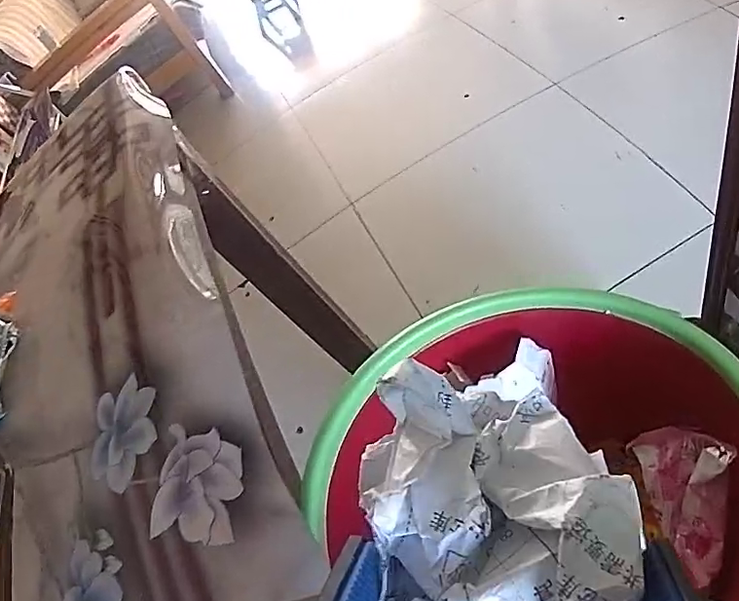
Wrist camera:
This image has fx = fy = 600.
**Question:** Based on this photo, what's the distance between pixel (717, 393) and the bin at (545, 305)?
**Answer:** 0.106 metres

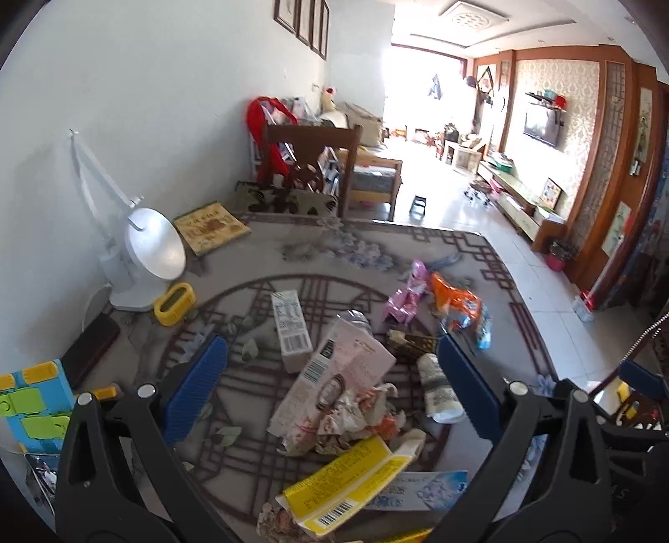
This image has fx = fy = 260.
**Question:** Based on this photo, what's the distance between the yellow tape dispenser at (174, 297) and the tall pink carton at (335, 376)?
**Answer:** 0.318 metres

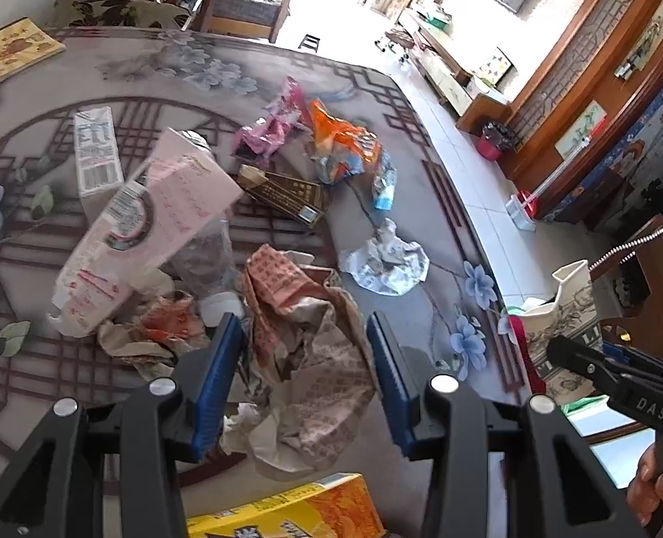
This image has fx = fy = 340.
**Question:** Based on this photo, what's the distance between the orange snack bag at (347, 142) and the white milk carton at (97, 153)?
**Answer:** 0.259 metres

